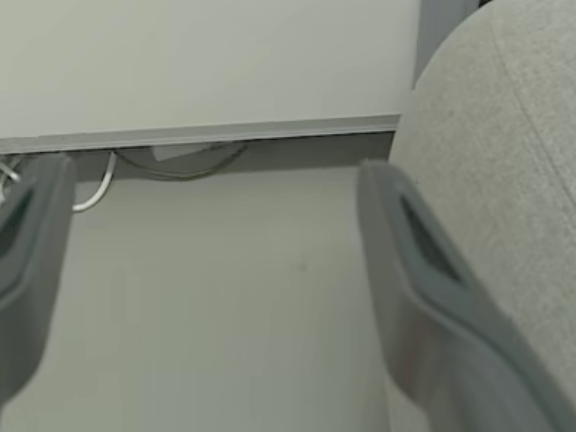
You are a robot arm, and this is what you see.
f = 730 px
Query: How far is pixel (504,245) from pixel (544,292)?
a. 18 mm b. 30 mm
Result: b
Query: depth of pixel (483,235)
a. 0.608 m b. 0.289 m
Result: b
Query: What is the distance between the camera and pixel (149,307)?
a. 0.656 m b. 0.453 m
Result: a
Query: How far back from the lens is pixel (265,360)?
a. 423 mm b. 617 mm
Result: b
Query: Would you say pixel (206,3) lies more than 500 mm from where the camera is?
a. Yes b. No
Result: a
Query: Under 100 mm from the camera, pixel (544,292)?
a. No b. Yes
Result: a
